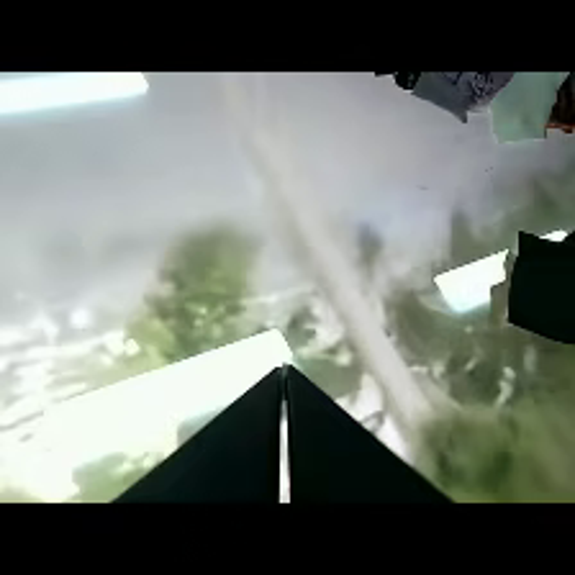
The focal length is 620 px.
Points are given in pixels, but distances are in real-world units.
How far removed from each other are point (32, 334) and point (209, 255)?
188 millimetres

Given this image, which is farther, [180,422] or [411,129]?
[411,129]

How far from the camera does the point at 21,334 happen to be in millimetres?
538

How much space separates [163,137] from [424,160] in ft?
1.09

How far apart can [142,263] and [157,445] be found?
18.3cm

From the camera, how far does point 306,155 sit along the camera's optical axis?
0.74 metres

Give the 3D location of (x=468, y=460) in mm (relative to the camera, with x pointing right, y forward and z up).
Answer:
(187, 577, -153)

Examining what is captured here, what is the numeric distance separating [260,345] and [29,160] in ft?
1.02

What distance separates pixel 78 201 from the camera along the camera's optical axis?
0.63 m

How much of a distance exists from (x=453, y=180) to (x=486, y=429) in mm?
331

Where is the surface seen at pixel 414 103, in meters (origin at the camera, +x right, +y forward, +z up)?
(0.201, 0.846, 0.266)

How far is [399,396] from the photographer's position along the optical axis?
23.55 inches

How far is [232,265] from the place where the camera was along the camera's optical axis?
631 mm

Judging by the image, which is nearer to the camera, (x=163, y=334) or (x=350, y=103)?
(x=163, y=334)

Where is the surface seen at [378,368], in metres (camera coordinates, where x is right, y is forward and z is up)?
(0.109, 0.610, -0.070)

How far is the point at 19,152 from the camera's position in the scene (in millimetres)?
643

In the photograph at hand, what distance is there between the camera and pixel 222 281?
0.62 m

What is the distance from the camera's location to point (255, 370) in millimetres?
574

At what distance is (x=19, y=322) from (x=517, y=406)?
0.48m

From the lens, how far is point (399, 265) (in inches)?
26.95
